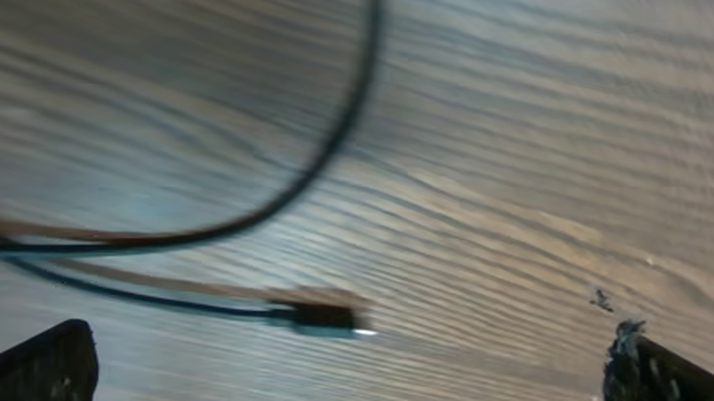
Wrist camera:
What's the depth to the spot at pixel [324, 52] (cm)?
approx. 15.2 centimetres
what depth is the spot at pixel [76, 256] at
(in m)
approx. 0.180 metres
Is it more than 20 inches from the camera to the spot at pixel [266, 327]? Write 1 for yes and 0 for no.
0
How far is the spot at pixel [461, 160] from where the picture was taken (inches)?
approx. 7.0 inches
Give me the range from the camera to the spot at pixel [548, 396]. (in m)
approx. 0.258 metres
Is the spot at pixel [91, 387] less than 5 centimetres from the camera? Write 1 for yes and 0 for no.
0
